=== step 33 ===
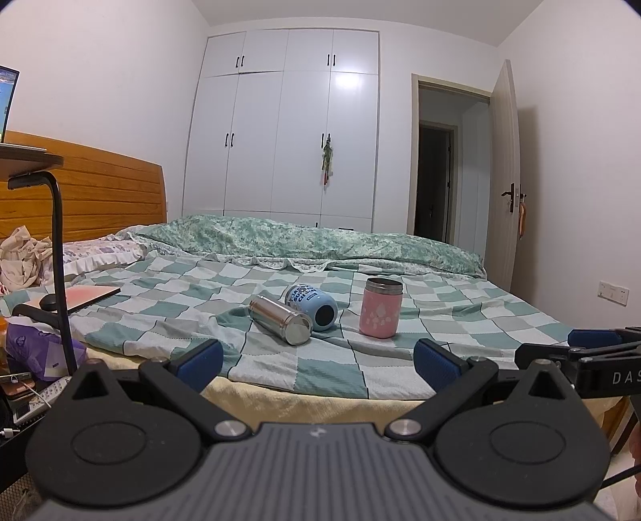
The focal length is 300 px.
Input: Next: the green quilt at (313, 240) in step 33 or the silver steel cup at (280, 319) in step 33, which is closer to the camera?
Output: silver steel cup
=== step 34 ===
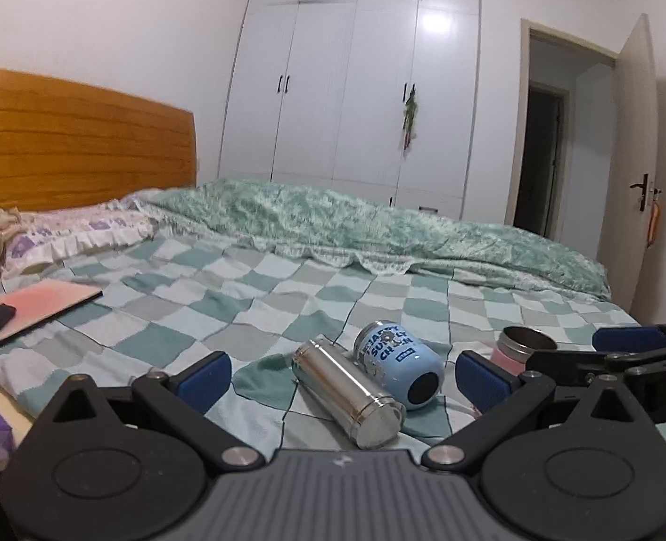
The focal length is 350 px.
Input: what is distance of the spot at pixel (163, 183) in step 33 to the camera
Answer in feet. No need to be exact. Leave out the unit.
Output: 7
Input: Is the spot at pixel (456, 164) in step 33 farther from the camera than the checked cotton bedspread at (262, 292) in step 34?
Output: yep
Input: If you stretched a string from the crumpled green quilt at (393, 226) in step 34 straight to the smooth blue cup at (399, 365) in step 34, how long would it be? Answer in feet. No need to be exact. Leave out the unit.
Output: 3
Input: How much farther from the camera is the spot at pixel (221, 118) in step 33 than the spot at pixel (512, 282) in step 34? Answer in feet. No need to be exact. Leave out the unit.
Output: 5
